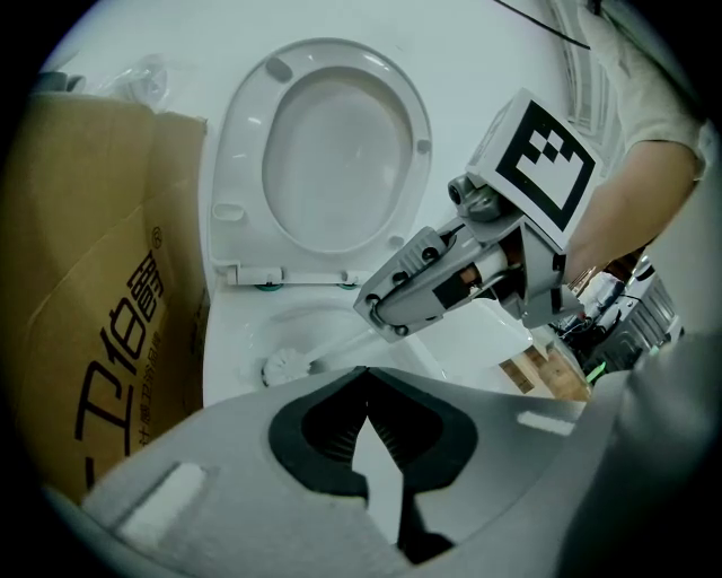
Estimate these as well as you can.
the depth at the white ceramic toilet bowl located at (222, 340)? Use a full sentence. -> The white ceramic toilet bowl located at (222, 340) sits 7.2 inches from the camera.
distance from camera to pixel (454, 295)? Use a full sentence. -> From where the picture was taken, pixel (454, 295) is about 4.2 inches away.
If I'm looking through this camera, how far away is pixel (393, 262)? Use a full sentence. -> Relative to the camera, pixel (393, 262) sits at a depth of 5.5 inches.
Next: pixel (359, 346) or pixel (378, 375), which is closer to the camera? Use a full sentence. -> Depth-wise, of pixel (359, 346) and pixel (378, 375), the nearer is pixel (378, 375).
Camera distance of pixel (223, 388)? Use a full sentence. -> The camera sees pixel (223, 388) at a depth of 5.6 inches.
